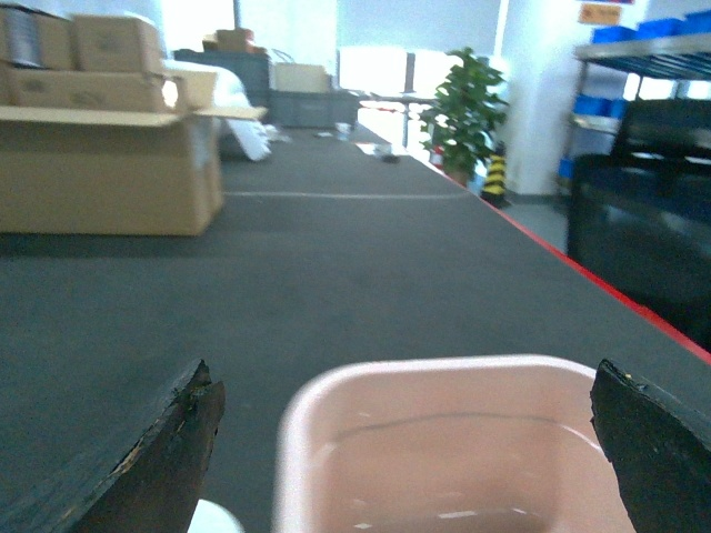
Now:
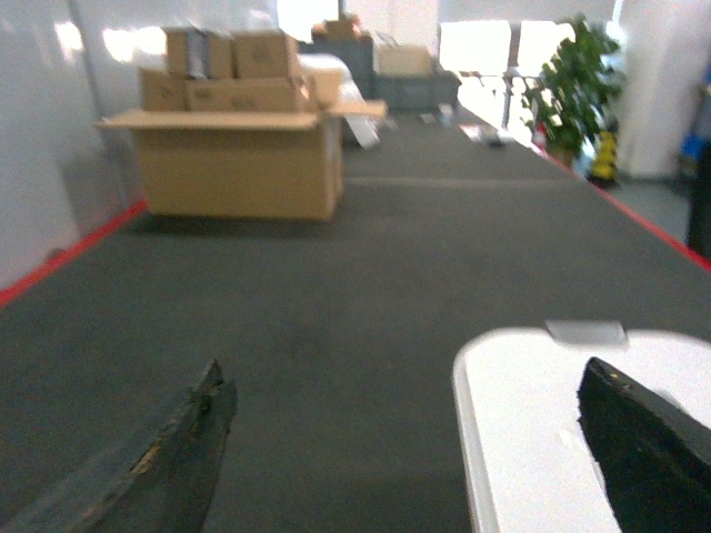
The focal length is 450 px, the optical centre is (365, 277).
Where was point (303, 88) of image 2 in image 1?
[166, 87]
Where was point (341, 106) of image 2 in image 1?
[214, 109]
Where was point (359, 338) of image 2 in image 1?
[213, 371]
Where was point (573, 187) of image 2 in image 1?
[465, 201]
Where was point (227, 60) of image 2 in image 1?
[64, 47]
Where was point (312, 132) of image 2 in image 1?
[170, 133]
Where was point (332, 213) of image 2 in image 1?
[205, 228]
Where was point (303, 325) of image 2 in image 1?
[144, 361]
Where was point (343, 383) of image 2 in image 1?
hidden
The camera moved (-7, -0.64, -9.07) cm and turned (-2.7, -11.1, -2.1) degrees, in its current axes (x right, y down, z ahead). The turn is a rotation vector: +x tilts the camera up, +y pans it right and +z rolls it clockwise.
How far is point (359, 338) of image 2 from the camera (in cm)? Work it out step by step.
Same point in image 1: (213, 371)
Lens distortion: small
Corrected for the turn = (213, 371) rotated by (2.7, 11.1, 2.1) degrees = (303, 342)
Parallax in x = 303 − 359 = -56 px
Pixels from centre = 303 − 365 = -62 px
Depth = (focal length × move right − pixels from centre × move ahead) / parallax = (450 × (-7) − (-62) × (-9.07)) / (-56) = (-3150 − 562.34) / (-56) = -3712.34 / (-56) = 66.3 cm
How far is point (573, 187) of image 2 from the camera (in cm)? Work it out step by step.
Same point in image 1: (465, 201)
Lens distortion: small
Corrected for the turn = (465, 201) rotated by (2.7, 11.1, 2.1) degrees = (567, 179)
Parallax in y = 179 − 187 = -8 px, too small to triangulate
Estimated depth ≈ 136.5 cm
